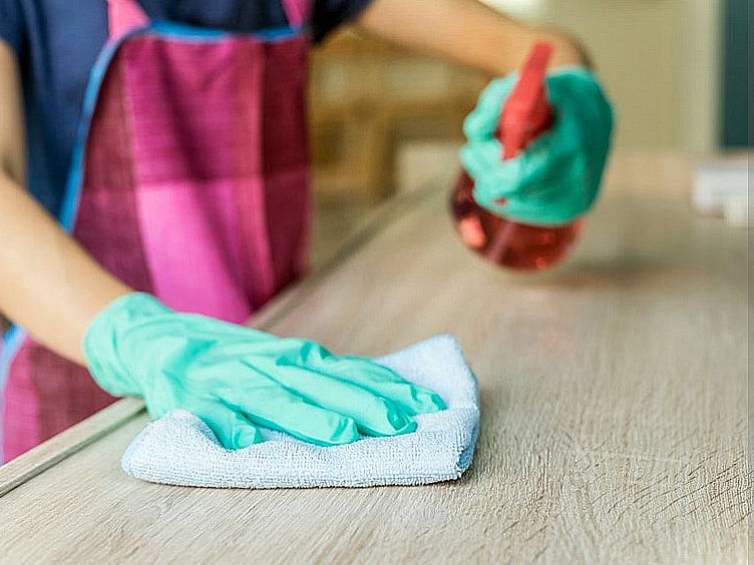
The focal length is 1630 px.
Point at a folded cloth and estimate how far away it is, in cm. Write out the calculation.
Location: (332, 464)
Edges: (127, 473), (479, 413)
Apparent size = √((479 - 127)² + (473 - 413)²) = 357 px
True size ≈ 20.4 cm
Depth = focal length · true size / apparent size = 1630 · 20.4 / 357 = 93.1 cm
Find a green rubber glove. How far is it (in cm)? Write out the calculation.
Location: (246, 377)
Edges: (83, 341), (438, 410)
Apparent size = √((438 - 83)² + (410 - 341)²) = 362 px
True size ≈ 22.6 cm
Depth = focal length · true size / apparent size = 1630 · 22.6 / 362 = 101.8 cm
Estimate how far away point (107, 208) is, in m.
1.367
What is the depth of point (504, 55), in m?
1.523
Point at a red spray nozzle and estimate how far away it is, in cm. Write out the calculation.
Location: (526, 104)
Edges: (509, 158), (545, 42)
Apparent size = √((545 - 509)² + (158 - 42)²) = 121 px
True size ≈ 9.0 cm
Depth = focal length · true size / apparent size = 1630 · 9.0 / 121 = 121.2 cm
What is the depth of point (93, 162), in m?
1.356
